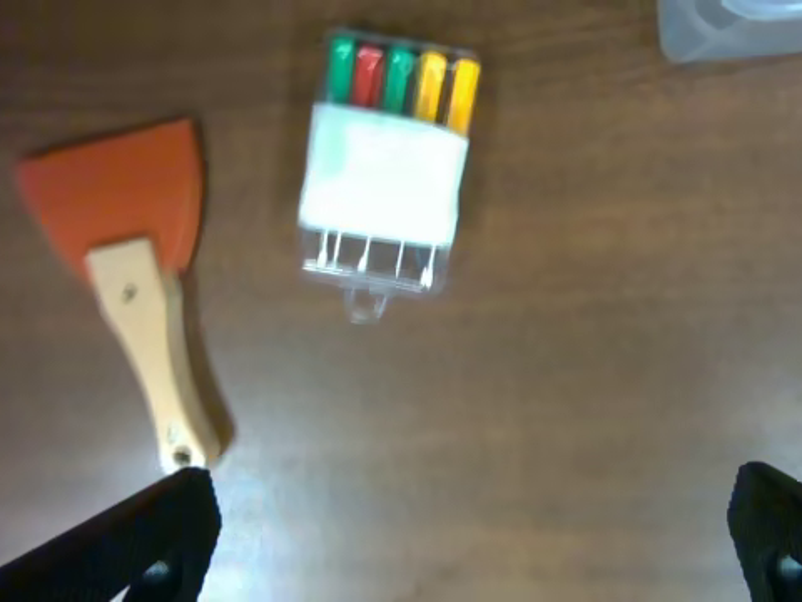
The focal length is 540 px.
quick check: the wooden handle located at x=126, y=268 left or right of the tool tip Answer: left
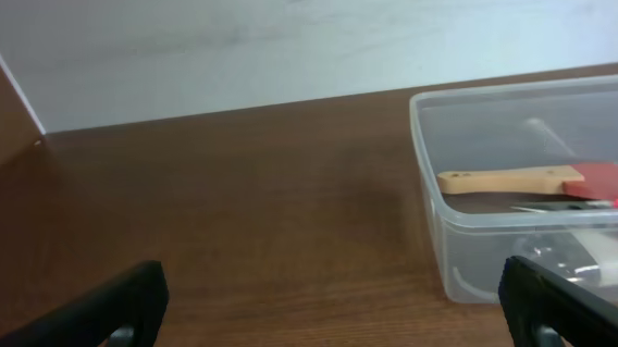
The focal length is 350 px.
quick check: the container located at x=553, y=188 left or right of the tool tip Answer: right
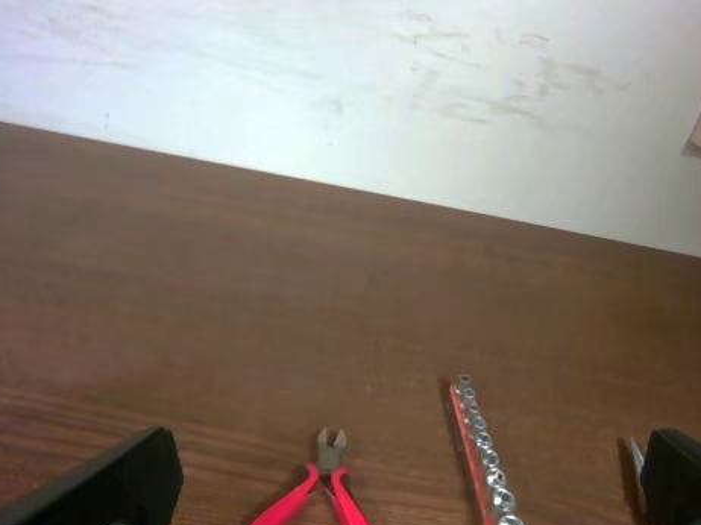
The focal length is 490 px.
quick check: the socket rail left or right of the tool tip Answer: right
